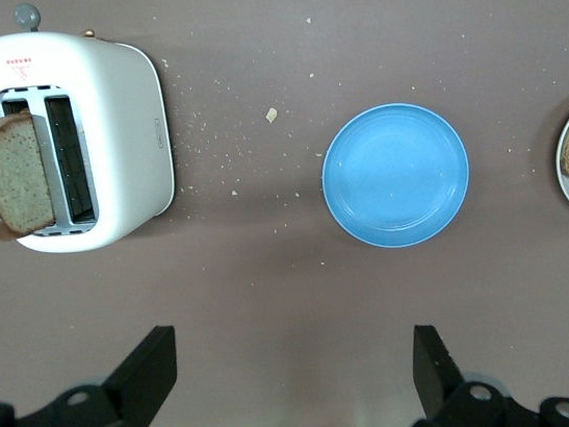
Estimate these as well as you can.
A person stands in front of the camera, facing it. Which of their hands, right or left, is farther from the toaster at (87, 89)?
Left

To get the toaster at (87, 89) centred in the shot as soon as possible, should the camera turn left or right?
Left

